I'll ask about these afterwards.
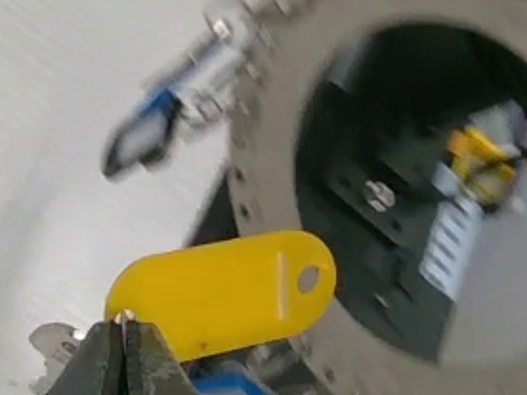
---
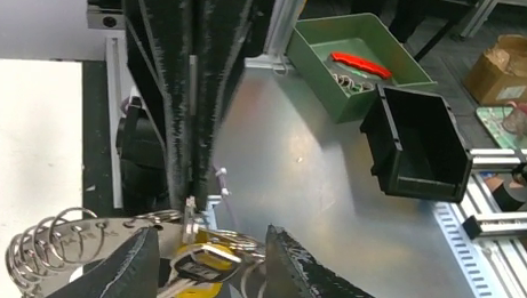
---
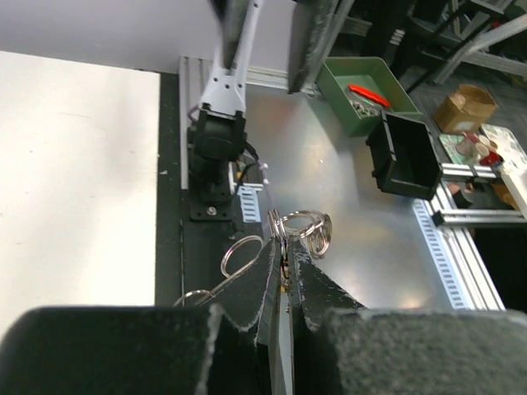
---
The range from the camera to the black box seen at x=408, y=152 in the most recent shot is 77 cm.
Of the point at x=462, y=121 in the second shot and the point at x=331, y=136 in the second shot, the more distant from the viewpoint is the point at x=462, y=121 in the second shot.
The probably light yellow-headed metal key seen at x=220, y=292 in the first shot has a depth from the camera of 16 cm.
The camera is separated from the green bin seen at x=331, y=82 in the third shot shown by 80 cm.
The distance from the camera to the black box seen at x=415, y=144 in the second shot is 81 cm.
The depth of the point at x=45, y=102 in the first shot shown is 35 cm.
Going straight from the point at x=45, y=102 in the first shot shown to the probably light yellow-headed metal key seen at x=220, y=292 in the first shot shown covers 22 cm.
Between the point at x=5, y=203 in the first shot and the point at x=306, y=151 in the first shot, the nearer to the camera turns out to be the point at x=5, y=203 in the first shot.
